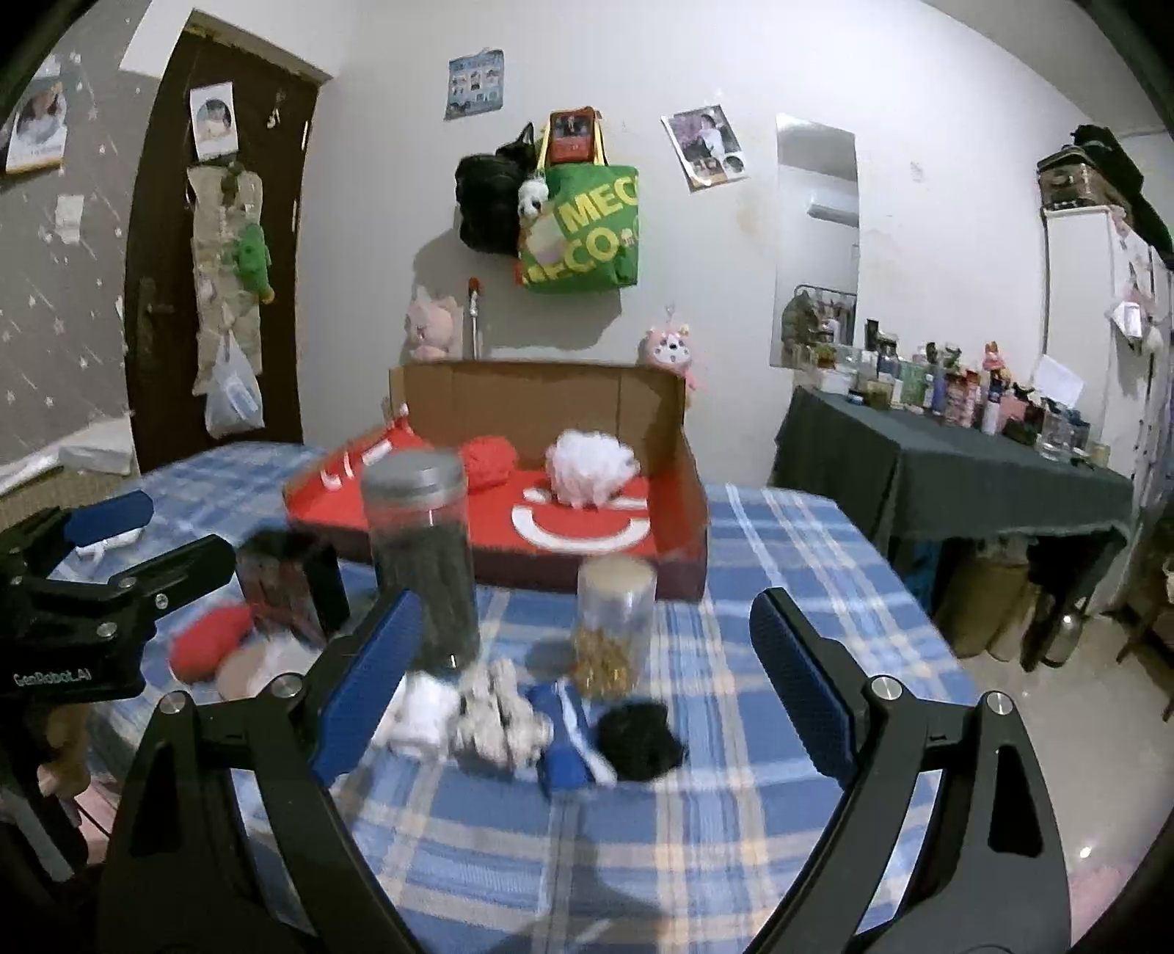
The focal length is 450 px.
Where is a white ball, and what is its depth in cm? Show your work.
Pixel: (590, 457)
Endpoints: (545, 468), (638, 468)
Apparent size = 638 - 545 = 93 px
Actual size ~ 10.0 cm
Depth = focal length * actual size / apparent size = 450 * 10.0 / 93 = 48.4 cm
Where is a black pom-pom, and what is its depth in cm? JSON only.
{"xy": [637, 738], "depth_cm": 17.8}
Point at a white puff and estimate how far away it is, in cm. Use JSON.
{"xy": [422, 716], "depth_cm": 19.1}
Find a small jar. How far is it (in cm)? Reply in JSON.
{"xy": [614, 624], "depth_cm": 21.4}
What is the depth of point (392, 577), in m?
0.22
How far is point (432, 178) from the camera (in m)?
1.26
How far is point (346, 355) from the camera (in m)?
1.50
